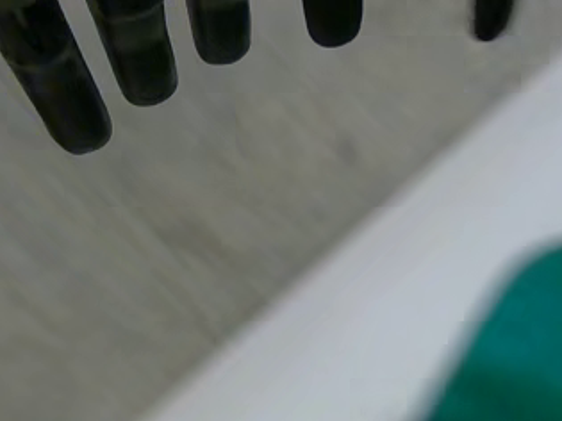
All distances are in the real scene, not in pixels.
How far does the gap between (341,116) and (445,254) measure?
0.268 metres

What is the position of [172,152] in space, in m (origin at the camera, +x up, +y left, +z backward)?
(0.050, 0.096, -0.653)

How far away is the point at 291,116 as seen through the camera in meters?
0.695

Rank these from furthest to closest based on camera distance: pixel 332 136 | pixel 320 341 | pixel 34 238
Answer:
1. pixel 332 136
2. pixel 34 238
3. pixel 320 341

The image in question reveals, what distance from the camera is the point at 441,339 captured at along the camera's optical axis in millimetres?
373

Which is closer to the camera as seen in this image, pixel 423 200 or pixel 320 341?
pixel 320 341

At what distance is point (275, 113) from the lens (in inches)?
27.16

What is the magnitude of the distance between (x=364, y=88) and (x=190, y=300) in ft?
0.908

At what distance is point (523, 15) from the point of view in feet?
2.627

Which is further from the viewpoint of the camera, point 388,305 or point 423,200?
point 423,200

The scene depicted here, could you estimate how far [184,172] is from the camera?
25.82 inches

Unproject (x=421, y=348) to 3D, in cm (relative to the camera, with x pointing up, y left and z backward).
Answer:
(-7.6, -7.8, -37.7)

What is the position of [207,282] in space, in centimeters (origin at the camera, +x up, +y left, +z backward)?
(-6.8, 6.7, -65.5)

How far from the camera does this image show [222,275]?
0.660 m

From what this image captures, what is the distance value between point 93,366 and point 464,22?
0.521 m

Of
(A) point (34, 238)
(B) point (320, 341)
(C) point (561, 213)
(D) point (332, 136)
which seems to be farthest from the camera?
(D) point (332, 136)

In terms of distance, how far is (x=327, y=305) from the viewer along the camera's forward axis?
1.830ft

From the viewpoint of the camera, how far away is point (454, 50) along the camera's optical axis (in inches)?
30.12

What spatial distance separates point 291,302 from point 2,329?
24.4 centimetres

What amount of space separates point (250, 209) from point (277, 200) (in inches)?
1.12

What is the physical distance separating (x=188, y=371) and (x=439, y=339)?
32.8cm

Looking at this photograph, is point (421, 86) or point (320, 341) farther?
point (421, 86)

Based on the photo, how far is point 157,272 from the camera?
64.0 centimetres
